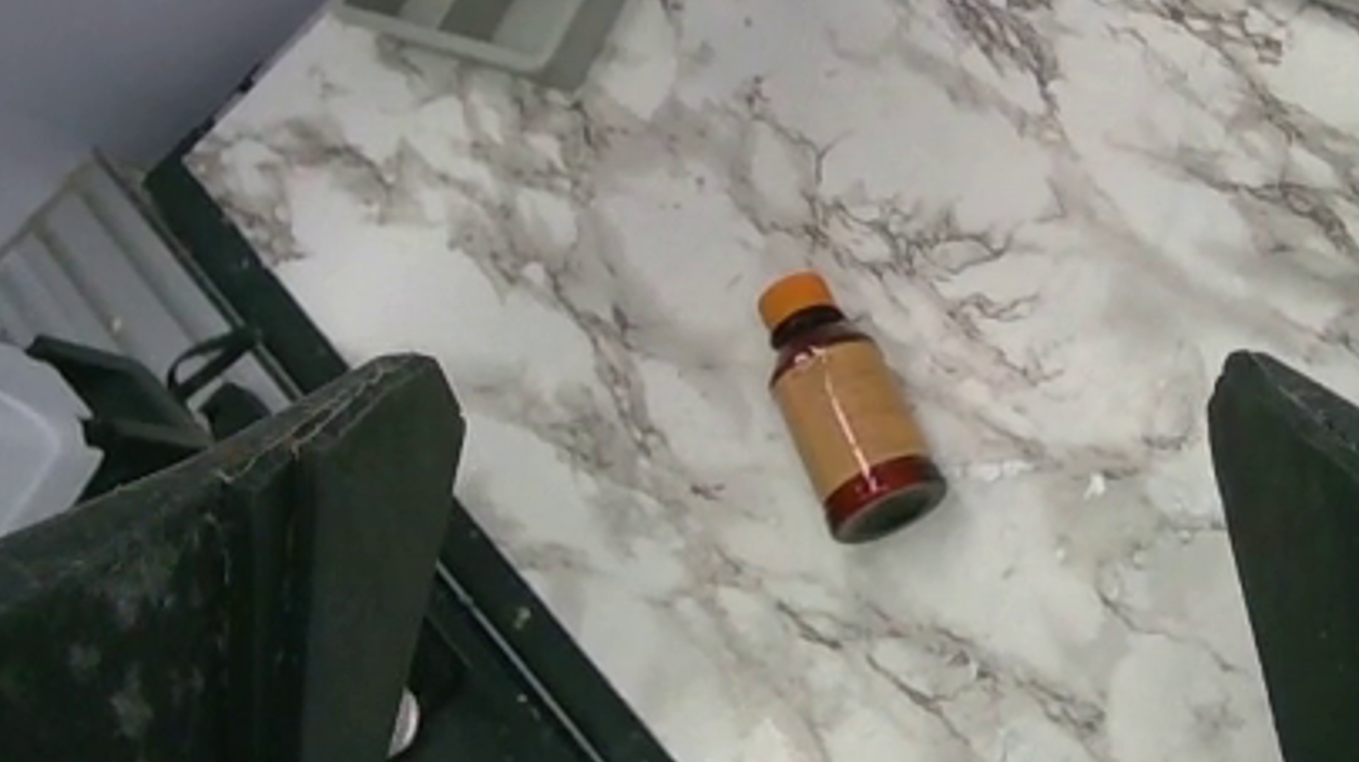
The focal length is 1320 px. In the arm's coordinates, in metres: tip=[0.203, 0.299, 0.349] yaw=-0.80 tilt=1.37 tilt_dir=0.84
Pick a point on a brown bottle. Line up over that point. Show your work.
Brown bottle: pixel (860, 444)
Spot straight below the gripper: (1165, 736)
Error right in the image ~ -0.090 m
Error up in the image ~ 0.095 m
Image right, in the arm's axes = (cos(yaw), sin(yaw)) = (cos(-0.80), sin(-0.80)) = (0.697, -0.717)
Image up, in the arm's axes = (-sin(yaw), cos(yaw)) = (0.717, 0.697)
Move = error right * image right + error up * image up = -0.090 * (0.697, -0.717) + 0.095 * (0.717, 0.697) = (0.005, 0.131) m
Goal = tip + move = (0.203, 0.299) + (0.005, 0.131) = (0.208, 0.430) m
Length of the move = sqrt(0.005**2 + 0.131**2) = 0.131 m
Lined up before the move (within 0.02 m)? 0.131 >= 0.02, so no
